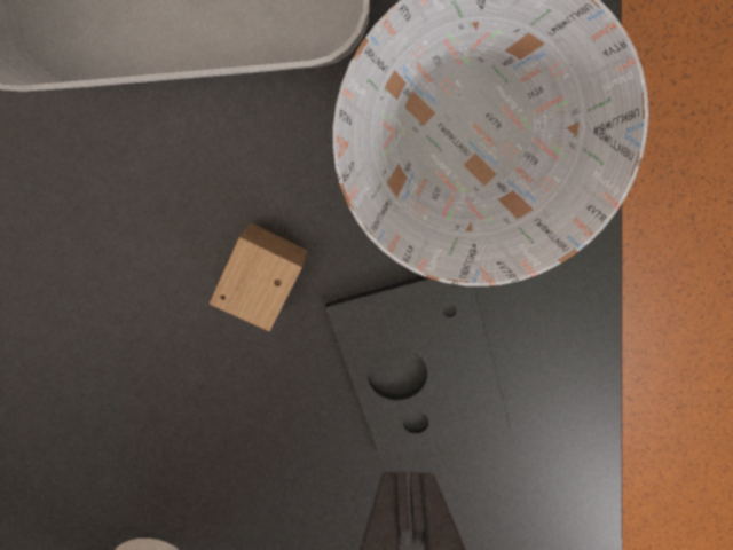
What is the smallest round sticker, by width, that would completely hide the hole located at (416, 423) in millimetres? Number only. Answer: 24
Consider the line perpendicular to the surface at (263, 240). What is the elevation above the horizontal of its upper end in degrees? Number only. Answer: 0
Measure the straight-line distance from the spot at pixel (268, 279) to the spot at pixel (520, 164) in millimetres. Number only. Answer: 215
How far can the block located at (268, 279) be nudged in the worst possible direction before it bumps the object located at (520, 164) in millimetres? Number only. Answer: 79
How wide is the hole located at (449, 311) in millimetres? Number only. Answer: 11
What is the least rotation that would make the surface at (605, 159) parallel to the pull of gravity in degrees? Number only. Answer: 28
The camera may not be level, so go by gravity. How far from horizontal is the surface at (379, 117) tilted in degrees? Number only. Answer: 62
